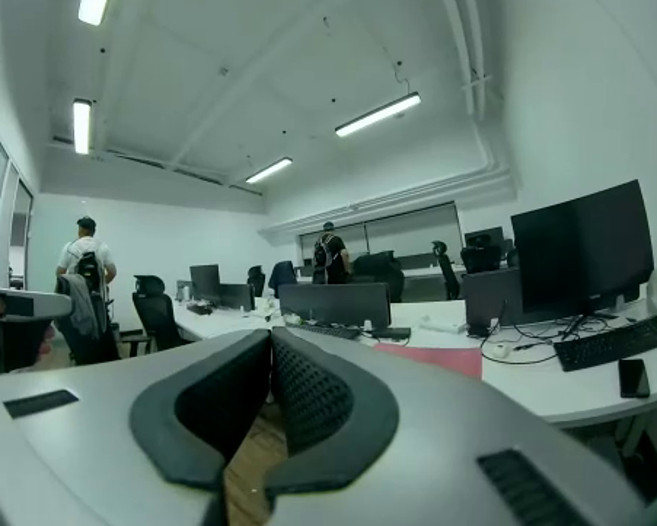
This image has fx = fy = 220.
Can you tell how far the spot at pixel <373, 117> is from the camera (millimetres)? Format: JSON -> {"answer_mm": 2454}
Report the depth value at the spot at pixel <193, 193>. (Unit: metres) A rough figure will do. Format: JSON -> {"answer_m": 4.05}
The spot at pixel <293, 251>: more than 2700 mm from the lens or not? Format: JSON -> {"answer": true}
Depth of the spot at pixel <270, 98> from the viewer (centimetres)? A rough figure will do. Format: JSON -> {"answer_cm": 249}
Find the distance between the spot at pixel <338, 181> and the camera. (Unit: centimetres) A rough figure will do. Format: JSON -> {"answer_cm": 447}
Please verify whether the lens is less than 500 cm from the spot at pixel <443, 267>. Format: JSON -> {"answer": true}
